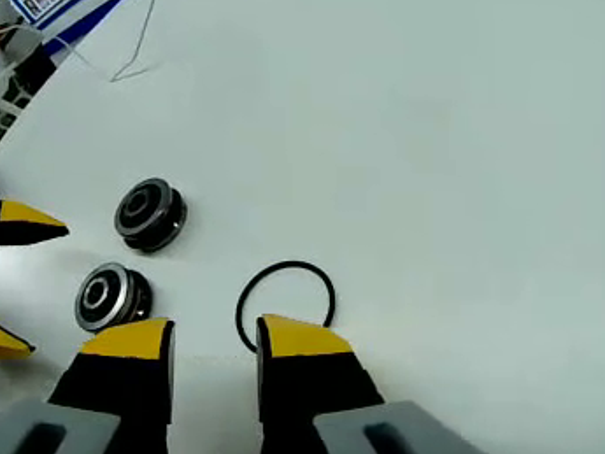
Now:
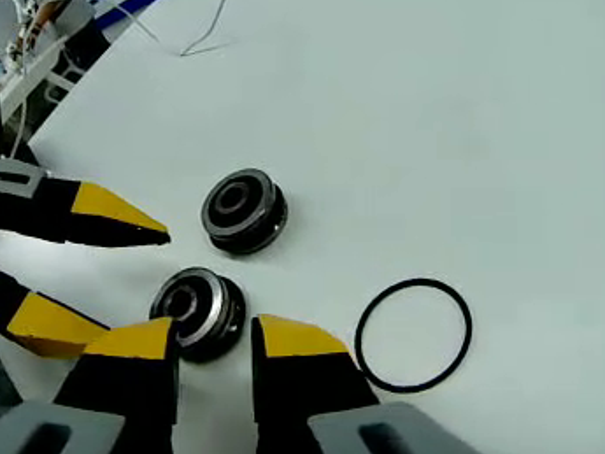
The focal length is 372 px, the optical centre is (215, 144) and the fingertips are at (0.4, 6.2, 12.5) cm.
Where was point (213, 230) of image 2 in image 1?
[123, 231]
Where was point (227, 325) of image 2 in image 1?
[133, 310]
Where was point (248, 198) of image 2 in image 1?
[149, 202]
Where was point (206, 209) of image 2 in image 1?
[118, 214]
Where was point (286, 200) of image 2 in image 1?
[185, 202]
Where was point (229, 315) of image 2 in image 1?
[135, 302]
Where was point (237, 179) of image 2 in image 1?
[142, 187]
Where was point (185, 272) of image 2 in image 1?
[100, 267]
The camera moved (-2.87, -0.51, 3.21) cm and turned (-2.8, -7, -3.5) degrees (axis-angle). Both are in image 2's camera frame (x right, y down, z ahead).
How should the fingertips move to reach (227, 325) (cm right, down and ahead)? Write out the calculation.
Same point in image 1: (133, 310)
Lens distortion: too large to triangulate
Depth: about 14.3 cm
Right of the camera: about 0.5 cm
Down from the camera: about 7.6 cm
From the fingertips = (right, down, depth) - fingertips = (0.5, 7.6, 14.3) - (0.4, 6.2, 12.5) = (0.1, 1.4, 1.8) cm
If I closed now, would that point be between the fingertips? no
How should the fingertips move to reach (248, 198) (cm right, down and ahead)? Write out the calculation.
Same point in image 1: (149, 202)
Lens distortion: small
Corrected for the turn = (149, 202) rotated by (2.8, 7, 3.5) degrees = (193, 180)
Shift in x = 193 - 248 = -55 px
Pixels from centre = 193 - 215 = -22 px
Depth = (focal length * move right - pixels from centre * move ahead) / shift = (372 * (-2.87) - (-22) * 3.21) / (-55) = (-1067.64 - (-70.62)) / (-55) = -997.02 / (-55) = 18.1 cm
Right of the camera = (x - centre x) * depth / focal length = (248 - 215) * 18.1 / 372 = 1.6 cm
Down from the camera = (y - centre y) * depth / focal length = (198 - 144) * 18.1 / 372 = 2.6 cm
From the fingertips = (right, down, depth) - fingertips = (1.6, 2.6, 18.1) - (0.4, 6.2, 12.5) = (1.2, -3.6, 5.6) cm
If I closed now, would that point be between the fingertips? no
